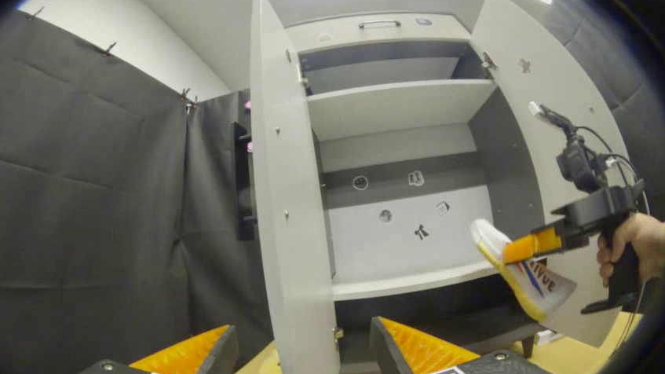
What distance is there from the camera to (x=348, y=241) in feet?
2.086

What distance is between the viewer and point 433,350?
0.301 feet

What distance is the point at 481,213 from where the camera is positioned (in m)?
0.623

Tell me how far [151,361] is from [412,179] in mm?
674

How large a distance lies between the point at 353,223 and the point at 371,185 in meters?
0.125

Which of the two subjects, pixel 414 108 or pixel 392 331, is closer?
pixel 392 331

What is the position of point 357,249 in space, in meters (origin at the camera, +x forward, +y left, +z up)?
(0.629, -0.068, -0.181)

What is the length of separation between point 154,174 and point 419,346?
122.1 centimetres

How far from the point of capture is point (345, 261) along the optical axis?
624 mm

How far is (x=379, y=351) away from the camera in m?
0.112

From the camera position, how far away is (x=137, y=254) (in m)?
0.721

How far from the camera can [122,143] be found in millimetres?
809

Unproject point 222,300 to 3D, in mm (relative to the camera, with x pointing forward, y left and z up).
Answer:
(901, 460, -554)

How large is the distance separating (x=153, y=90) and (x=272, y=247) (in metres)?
1.498

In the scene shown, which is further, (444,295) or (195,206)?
(195,206)

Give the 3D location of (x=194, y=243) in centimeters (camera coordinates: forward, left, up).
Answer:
(97.5, 61.3, -28.8)

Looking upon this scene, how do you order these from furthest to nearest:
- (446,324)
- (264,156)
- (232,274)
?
(232,274), (446,324), (264,156)

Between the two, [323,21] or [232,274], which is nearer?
[323,21]

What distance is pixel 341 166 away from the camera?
2.229ft

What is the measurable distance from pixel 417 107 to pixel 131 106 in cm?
126.0

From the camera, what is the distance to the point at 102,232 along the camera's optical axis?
2.011 feet

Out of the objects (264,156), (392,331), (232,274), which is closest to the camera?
(392,331)

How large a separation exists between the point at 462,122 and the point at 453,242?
40.4cm
